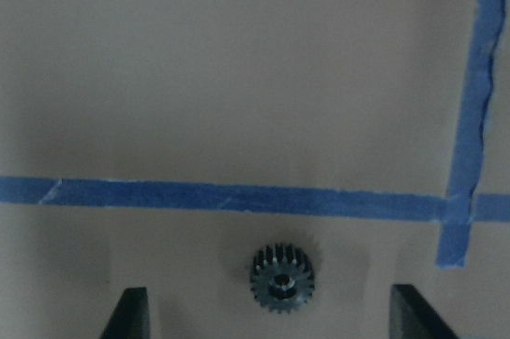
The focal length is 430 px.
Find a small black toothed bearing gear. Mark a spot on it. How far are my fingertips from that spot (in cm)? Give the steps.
Where the fingertips would meet: at (266, 297), depth ≈ 16.0 cm
Small black toothed bearing gear: at (281, 276), depth ≈ 14.9 cm
Forward = object depth − fingertip depth = 14.9 − 16.0 = -1.1 cm
Right of the fingertips ≈ 0.4 cm
Down from the fingertips ≈ -1.1 cm
Total distance = √(forward² + right² + down²) = √((-1.1)² + 0.4² + (-1.1)²) = 1.6 cm
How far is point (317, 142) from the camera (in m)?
0.144
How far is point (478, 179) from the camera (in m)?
0.144
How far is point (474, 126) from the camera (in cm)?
14.0
